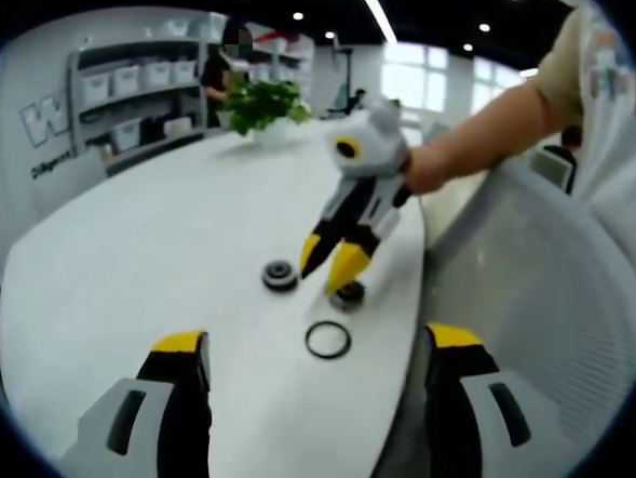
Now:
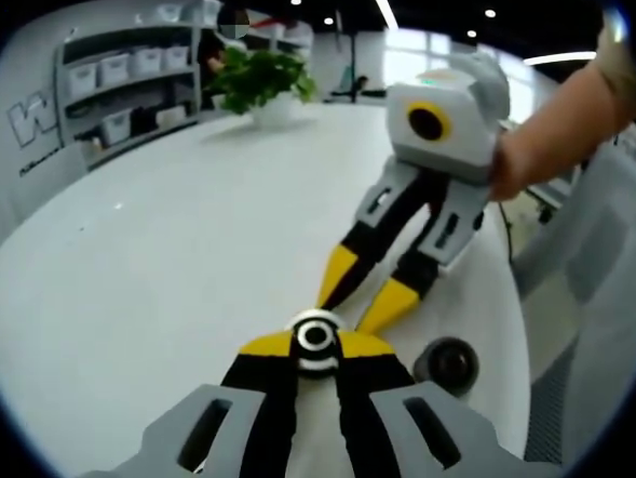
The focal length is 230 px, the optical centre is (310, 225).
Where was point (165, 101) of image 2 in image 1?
[172, 111]
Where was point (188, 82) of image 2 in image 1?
[194, 94]
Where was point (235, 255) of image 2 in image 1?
[242, 237]
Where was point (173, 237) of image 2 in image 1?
[201, 227]
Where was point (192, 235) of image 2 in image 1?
[214, 226]
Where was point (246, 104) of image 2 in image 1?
[249, 127]
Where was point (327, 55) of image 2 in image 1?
[326, 71]
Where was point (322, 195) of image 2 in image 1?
[299, 203]
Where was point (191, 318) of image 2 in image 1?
[216, 267]
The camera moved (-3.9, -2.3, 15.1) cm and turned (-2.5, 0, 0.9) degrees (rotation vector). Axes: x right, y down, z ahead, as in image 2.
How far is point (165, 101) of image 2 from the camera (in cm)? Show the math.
Same point in image 1: (172, 111)
Lens distortion: too large to triangulate
Estimated depth ≈ 197.6 cm
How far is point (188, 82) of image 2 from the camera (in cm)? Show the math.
Same point in image 1: (194, 94)
Lens distortion: too large to triangulate
Estimated depth ≈ 209.7 cm
